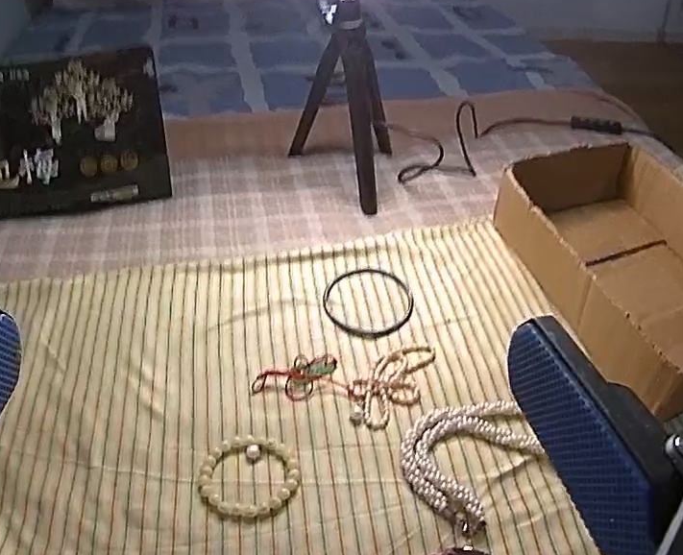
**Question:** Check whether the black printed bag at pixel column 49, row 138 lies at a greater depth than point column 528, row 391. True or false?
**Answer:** true

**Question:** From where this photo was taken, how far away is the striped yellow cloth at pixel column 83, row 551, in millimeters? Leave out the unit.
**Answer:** 288

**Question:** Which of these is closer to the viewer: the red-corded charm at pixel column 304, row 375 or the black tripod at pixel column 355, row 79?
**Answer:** red-corded charm

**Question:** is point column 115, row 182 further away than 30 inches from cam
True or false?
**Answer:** false

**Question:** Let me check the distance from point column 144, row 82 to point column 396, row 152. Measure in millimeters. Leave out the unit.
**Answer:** 280

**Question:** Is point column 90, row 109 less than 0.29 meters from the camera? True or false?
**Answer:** false

